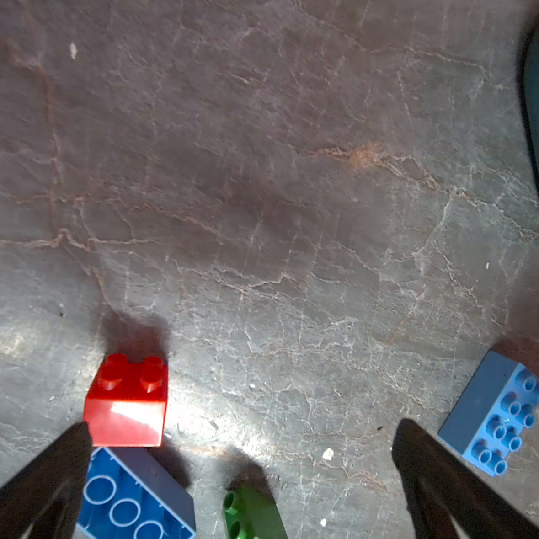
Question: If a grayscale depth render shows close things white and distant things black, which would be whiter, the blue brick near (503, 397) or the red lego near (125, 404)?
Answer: the red lego

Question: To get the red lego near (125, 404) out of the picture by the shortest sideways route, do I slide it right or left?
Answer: left

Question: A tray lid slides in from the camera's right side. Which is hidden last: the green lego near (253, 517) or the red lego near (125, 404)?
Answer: the red lego

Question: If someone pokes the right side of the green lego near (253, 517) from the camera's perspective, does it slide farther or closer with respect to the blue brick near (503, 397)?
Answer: farther

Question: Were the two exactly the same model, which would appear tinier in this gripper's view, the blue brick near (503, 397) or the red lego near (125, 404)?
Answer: the blue brick

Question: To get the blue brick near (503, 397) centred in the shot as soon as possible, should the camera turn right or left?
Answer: right

